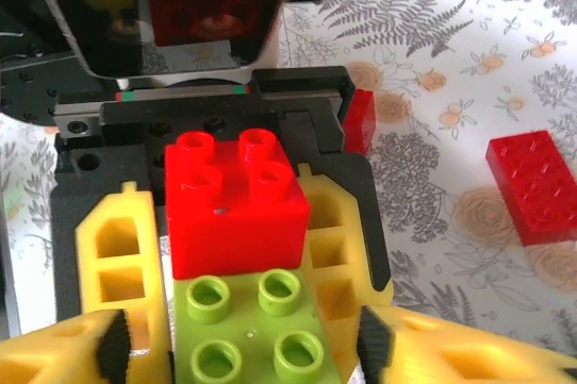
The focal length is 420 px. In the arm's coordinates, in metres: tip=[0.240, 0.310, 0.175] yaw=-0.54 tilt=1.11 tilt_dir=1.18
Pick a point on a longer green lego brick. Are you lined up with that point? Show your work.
Longer green lego brick: pixel (259, 351)
Where the gripper would land if it went straight down: (244, 328)
Offset right in the picture: about 0.005 m
Offset up in the picture: about -0.007 m
Picture right, in the arm's axes = (cos(yaw), sin(yaw)) = (cos(-0.54), sin(-0.54)) = (0.858, -0.514)
Picture up, in the arm's axes = (-sin(yaw), cos(yaw)) = (0.514, 0.858)
Move = offset right * picture right + offset up * picture up = 0.005 * (0.858, -0.514) + (-0.007) * (0.514, 0.858) = (0.001, -0.009) m
Goal = tip + move = (0.240, 0.310) + (0.001, -0.009) = (0.241, 0.301) m
Length of the move = sqrt(0.001^2 + (-0.009)^2) = 0.009 m
Lined up (within 0.02 m)? 0.009 < 0.02, so yes
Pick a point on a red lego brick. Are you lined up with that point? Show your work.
Red lego brick: pixel (234, 224)
Where the gripper would land if it went straight down: (244, 328)
Offset right in the picture: about 0.004 m
Offset up in the picture: about 0.016 m
Picture right, in the arm's axes = (cos(yaw), sin(yaw)) = (cos(-0.54), sin(-0.54)) = (0.858, -0.514)
Picture up, in the arm's axes = (-sin(yaw), cos(yaw)) = (0.514, 0.858)
Move = offset right * picture right + offset up * picture up = 0.004 * (0.858, -0.514) + 0.016 * (0.514, 0.858) = (0.012, 0.012) m
Goal = tip + move = (0.240, 0.310) + (0.012, 0.012) = (0.252, 0.322) m
Length of the move = sqrt(0.012^2 + 0.012^2) = 0.017 m
Lined up (within 0.02 m)? 0.017 < 0.02, so yes
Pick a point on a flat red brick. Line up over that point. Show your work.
Flat red brick: pixel (534, 186)
Where the gripper would land if it went straight down: (244, 328)
Offset right in the picture: about 0.130 m
Offset up in the picture: about 0.100 m
Picture right, in the arm's axes = (cos(yaw), sin(yaw)) = (cos(-0.54), sin(-0.54)) = (0.858, -0.514)
Picture up, in the arm's axes = (-sin(yaw), cos(yaw)) = (0.514, 0.858)
Move = offset right * picture right + offset up * picture up = 0.130 * (0.858, -0.514) + 0.100 * (0.514, 0.858) = (0.163, 0.019) m
Goal = tip + move = (0.240, 0.310) + (0.163, 0.019) = (0.403, 0.329) m
Length of the move = sqrt(0.163^2 + 0.019^2) = 0.164 m
Already lined up (within 0.02 m)? 0.164 >= 0.02, so no
